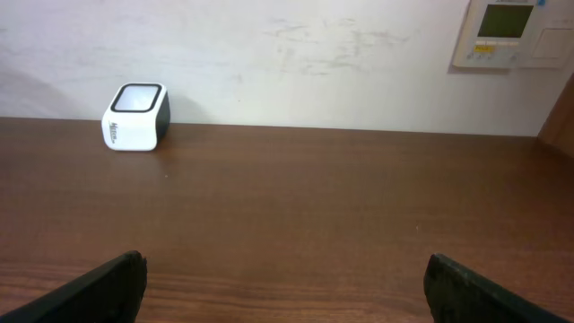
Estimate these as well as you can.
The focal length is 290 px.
Prompt: Find the depth of the spot at pixel (529, 135). Measure in inches. Number only.
Response: 26

Prompt: The spot at pixel (339, 307) further away than the spot at pixel (229, 244)?
Response: no

Prompt: When you look at this photo, can you tell me which of the two, the spot at pixel (329, 299) or the spot at pixel (532, 39), is positioned farther away from the camera that took it?
Response: spot at pixel (532, 39)

Prompt: How much distance separates the camera from the spot at pixel (492, 66) in inches? Number only.
Response: 23

Prompt: In this picture, how far from the camera is the spot at pixel (131, 303) in inches? Number only.
Response: 3

Prompt: Find the real distance, not the image one, between the spot at pixel (131, 303) and the spot at pixel (339, 307). Measure in inches. Number only.
Response: 9

Prompt: Measure the straight-line distance from the spot at pixel (529, 135) to the spot at pixel (229, 244). Measure in inches. Number only.
Response: 28

